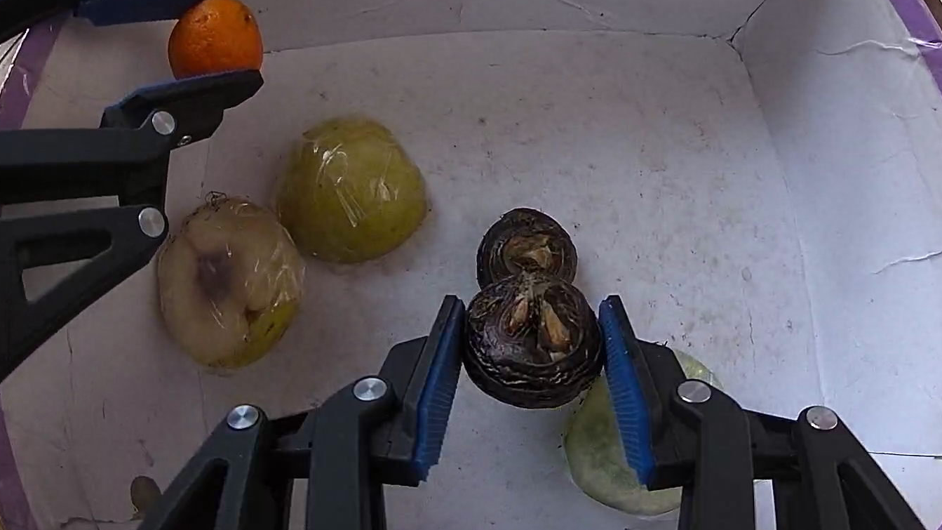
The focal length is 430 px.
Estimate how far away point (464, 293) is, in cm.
16.6
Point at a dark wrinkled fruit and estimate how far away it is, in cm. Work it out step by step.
Location: (534, 340)
Opposite edges: (467, 340), (601, 340)
Size in the image = 601 - 467 = 134 px
True size: about 3.5 cm
Depth = focal length * true size / size in the image = 430 * 3.5 / 134 = 11.2 cm
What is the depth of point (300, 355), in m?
0.147
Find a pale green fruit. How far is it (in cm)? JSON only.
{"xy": [351, 189], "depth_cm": 14.5}
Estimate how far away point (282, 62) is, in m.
0.184
